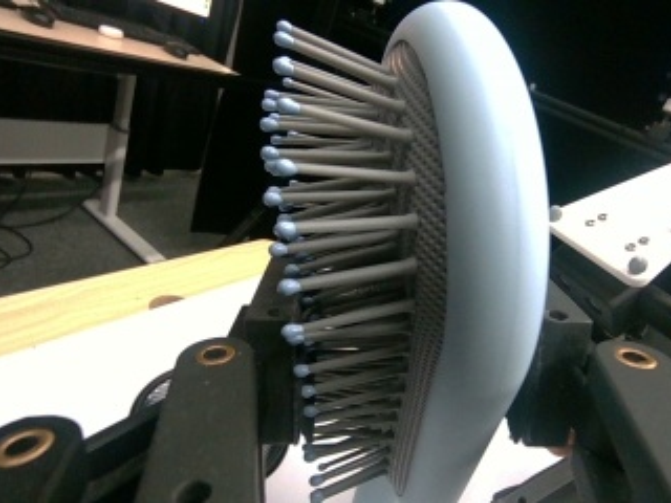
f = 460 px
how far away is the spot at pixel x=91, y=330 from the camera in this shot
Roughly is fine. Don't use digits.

seventeen inches

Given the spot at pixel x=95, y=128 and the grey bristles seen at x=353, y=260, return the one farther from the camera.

the spot at pixel x=95, y=128

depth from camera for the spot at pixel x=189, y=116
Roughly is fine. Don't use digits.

eighty-nine inches

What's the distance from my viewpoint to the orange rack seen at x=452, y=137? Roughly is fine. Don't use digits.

not found

